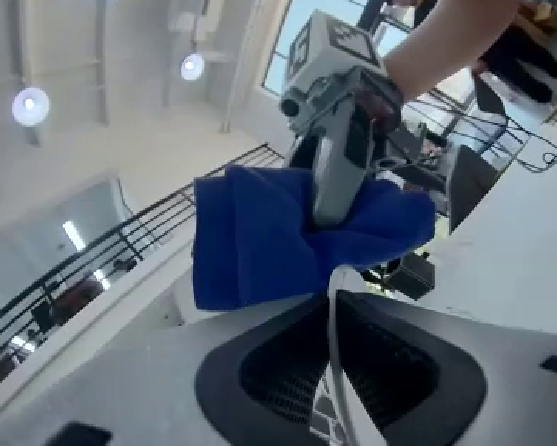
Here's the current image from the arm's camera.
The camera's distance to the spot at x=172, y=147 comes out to 4.9 m.
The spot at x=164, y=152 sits 4.8 m from the camera.
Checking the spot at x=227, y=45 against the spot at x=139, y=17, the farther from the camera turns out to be the spot at x=227, y=45.
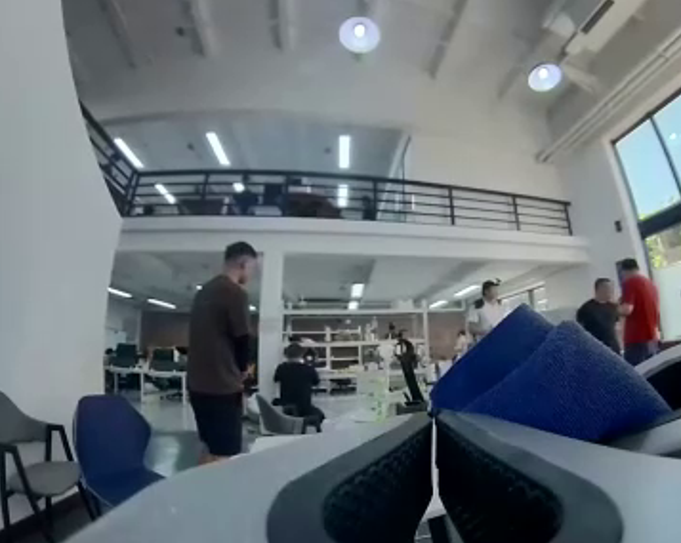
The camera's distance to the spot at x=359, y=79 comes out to 4.8 m.
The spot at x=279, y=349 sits 3.6 m from the camera.
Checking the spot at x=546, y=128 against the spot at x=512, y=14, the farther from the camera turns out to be the spot at x=546, y=128.
